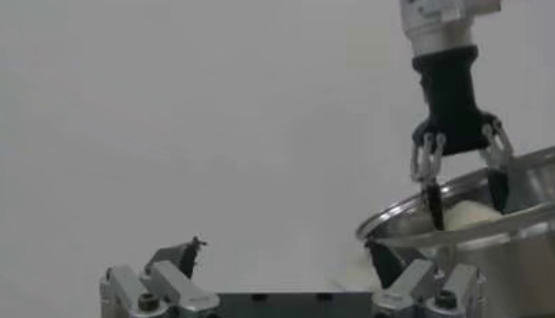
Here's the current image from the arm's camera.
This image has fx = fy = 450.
the depth at pixel [245, 285]? Pixel [245, 285] lies at roughly 0.736 m from the camera.
Determine whether pixel [506, 27] is located at a distance greater than 1 m from the camera. True or false? False.
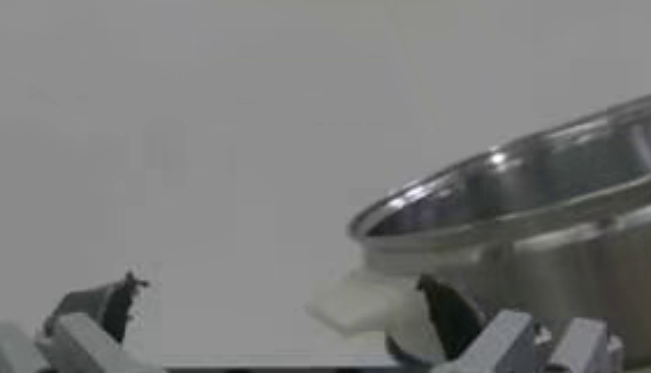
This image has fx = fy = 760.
the depth at pixel [522, 165]? Pixel [522, 165] lies at roughly 0.555 m from the camera.
Determine whether pixel [311, 5] is located at a distance greater than 1 m from the camera. True or false? False.
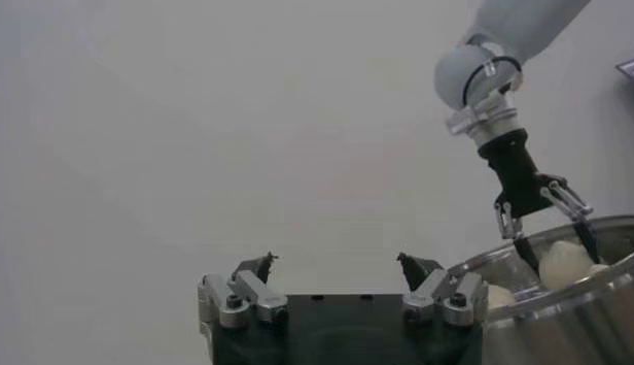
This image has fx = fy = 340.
the depth at pixel [329, 288]? Pixel [329, 288] lies at roughly 0.717 m from the camera.
Determine whether pixel [562, 92] is located at a distance greater than 1.8 m from the camera. True or false? False.
